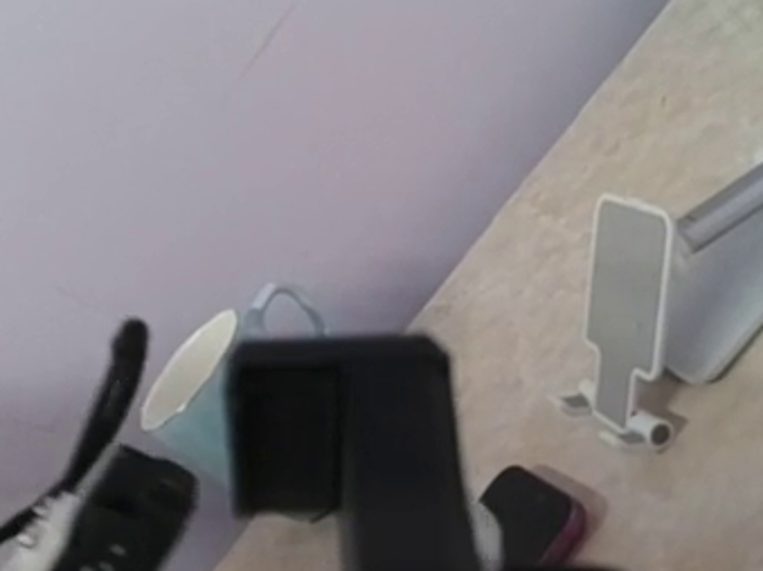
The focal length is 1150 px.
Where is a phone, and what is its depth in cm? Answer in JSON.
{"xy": [541, 520], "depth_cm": 47.0}
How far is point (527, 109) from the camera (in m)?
0.76
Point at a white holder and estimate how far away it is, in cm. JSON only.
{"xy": [662, 284], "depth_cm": 43.1}
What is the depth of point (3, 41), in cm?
65.1
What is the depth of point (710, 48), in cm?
63.4
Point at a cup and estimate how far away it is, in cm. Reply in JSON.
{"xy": [181, 417], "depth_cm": 59.2}
